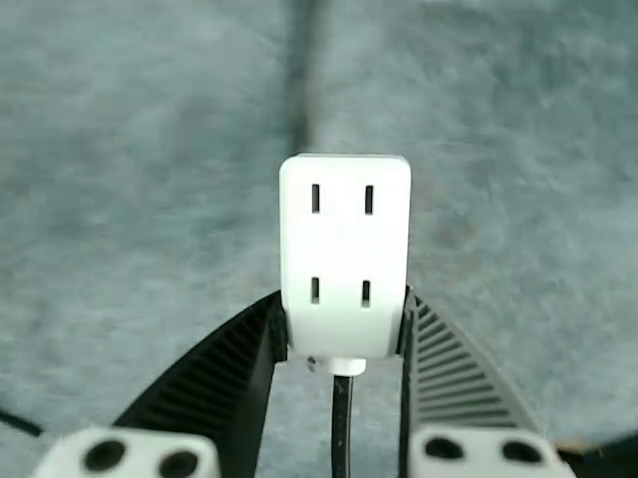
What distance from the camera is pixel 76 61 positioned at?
0.119 meters

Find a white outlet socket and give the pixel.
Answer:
[344,241]

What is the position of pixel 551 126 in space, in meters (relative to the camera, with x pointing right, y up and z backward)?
(0.068, 0.033, -0.136)

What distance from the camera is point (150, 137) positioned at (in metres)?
0.133

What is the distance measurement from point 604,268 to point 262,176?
0.135 meters

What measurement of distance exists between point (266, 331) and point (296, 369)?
9.4cm

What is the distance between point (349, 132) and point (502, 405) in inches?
3.25

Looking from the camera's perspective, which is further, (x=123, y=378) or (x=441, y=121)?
(x=123, y=378)

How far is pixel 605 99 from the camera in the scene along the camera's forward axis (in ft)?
0.433

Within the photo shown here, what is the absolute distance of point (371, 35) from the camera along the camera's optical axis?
4.65 inches

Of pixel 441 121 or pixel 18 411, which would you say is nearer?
pixel 441 121

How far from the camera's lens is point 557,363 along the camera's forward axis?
215mm

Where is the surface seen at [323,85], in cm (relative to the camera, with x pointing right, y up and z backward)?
(0.1, 4.2, -12.5)

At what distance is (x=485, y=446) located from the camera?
0.250 feet

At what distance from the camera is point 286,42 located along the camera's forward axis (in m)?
0.118

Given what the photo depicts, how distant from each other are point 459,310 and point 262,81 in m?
0.119

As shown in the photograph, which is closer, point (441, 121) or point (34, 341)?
point (441, 121)

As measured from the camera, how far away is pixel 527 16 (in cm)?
11.6
